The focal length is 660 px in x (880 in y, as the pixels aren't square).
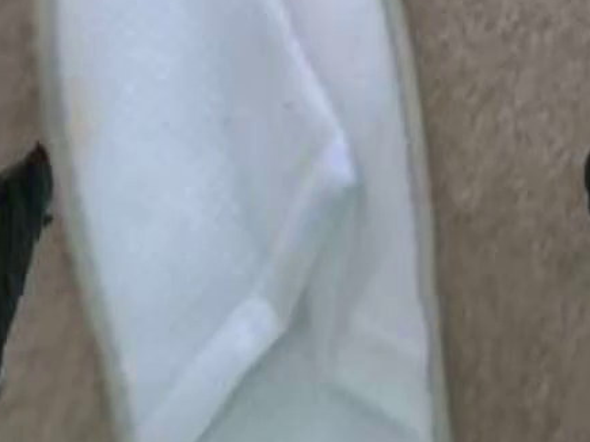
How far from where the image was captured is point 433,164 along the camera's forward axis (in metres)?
0.214

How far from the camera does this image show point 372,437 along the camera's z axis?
18.7 centimetres

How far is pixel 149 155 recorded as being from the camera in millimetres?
202

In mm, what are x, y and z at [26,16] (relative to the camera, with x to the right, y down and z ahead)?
(-92, -52, 218)

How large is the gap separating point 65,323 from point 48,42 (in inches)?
2.78

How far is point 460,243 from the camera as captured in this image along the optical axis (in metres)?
0.212

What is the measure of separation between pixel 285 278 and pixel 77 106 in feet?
0.263

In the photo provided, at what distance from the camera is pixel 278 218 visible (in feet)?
0.625

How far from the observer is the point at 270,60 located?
0.192 meters

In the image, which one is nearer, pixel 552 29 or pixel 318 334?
pixel 318 334

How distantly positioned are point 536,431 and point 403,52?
9.6 cm

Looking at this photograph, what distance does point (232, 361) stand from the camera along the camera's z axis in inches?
7.56

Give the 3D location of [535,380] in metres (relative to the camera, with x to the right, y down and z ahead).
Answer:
(0.074, 0.037, 0.208)

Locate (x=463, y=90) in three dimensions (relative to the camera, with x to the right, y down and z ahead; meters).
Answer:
(0.055, -0.032, 0.217)

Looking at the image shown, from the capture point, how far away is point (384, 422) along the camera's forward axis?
0.613ft

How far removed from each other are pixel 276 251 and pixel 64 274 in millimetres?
71

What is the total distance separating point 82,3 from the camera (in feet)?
0.682

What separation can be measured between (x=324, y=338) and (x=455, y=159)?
6.4cm

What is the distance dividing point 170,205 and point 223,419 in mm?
50
